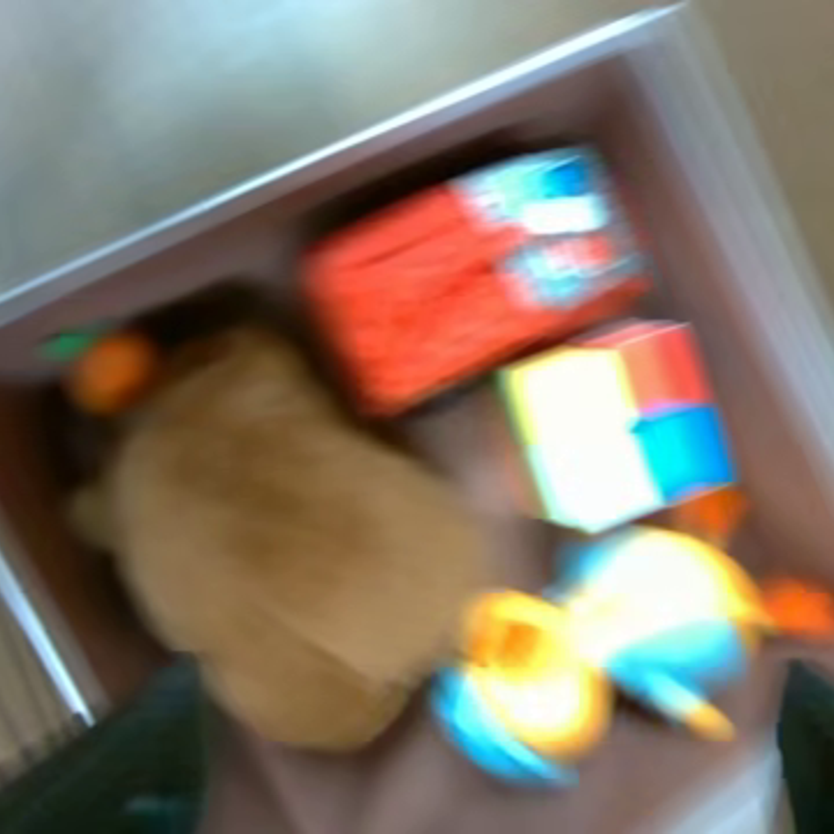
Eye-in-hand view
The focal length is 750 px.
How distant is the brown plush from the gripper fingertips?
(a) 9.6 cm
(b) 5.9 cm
(a)
